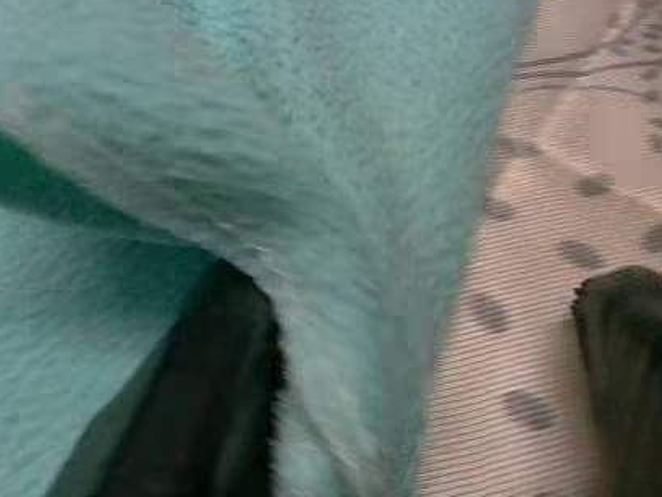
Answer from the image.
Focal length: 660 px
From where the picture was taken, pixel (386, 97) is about 4 inches away.
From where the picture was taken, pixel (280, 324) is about 3 inches away.
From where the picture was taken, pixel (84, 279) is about 4 inches away.
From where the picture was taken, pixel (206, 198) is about 3 inches away.
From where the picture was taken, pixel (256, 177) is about 3 inches away.
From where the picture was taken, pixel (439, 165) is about 5 inches away.
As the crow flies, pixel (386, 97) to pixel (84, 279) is 2 inches.
